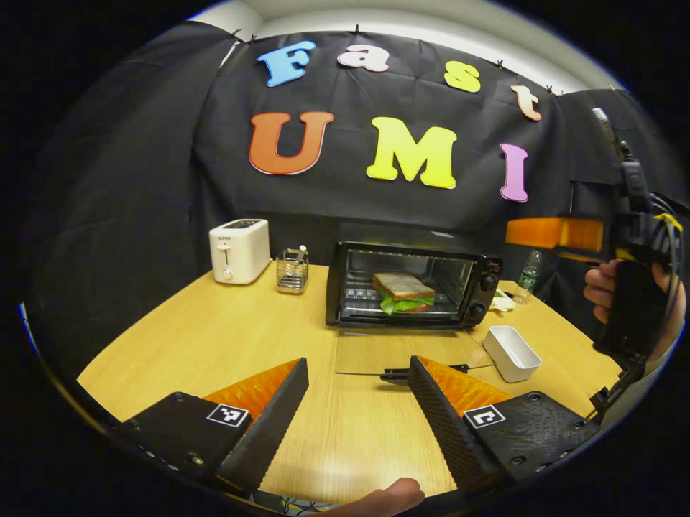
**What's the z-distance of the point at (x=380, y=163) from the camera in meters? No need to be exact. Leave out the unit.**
0.74

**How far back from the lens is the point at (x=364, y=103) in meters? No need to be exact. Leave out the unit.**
0.67

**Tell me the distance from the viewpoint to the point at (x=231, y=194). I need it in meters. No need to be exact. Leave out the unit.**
0.75

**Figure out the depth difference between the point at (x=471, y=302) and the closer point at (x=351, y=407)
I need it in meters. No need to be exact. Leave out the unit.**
0.15

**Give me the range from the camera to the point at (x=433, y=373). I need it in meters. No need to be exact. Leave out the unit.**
0.11

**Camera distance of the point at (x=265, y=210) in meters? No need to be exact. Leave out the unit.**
0.78

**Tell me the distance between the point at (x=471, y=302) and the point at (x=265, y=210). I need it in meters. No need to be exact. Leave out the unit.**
0.72

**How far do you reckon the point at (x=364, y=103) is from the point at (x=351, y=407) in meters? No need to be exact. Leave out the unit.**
0.98

